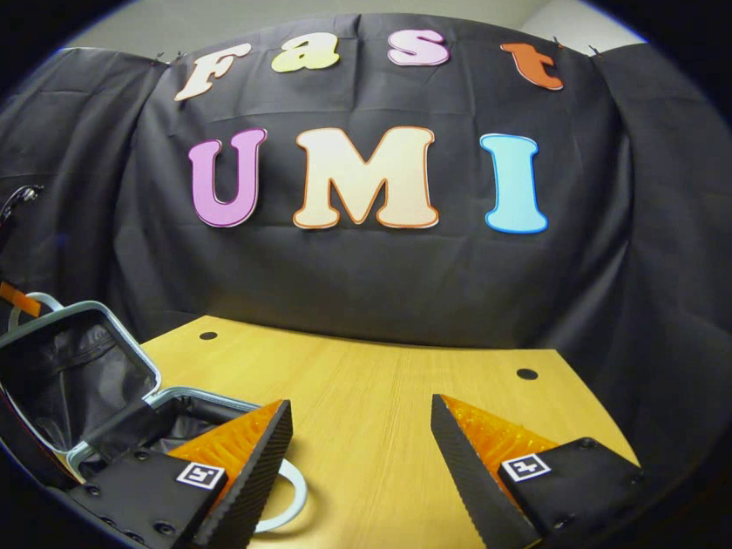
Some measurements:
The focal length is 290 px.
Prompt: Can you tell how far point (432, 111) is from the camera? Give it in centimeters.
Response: 60.8

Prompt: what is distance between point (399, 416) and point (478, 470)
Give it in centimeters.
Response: 40.0

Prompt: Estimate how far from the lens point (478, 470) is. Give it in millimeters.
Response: 72

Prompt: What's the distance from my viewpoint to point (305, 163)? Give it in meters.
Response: 0.652

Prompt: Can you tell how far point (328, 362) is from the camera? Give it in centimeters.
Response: 59.4

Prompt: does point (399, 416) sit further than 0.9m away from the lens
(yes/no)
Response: No

